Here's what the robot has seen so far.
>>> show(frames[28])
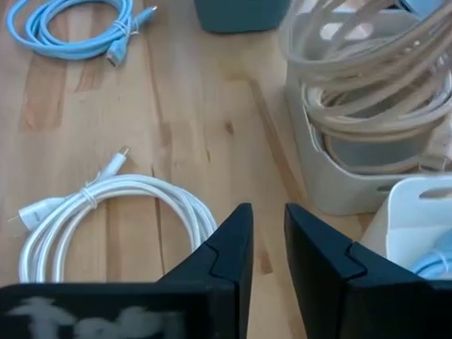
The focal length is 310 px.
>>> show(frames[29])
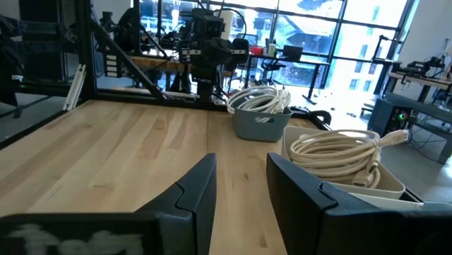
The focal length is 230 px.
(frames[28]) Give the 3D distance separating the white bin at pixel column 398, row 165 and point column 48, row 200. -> 28.7 cm
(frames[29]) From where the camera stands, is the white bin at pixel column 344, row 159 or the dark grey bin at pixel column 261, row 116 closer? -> the white bin
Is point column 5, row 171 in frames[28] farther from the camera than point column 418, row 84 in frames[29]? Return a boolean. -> false
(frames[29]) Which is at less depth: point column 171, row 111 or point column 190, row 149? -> point column 190, row 149
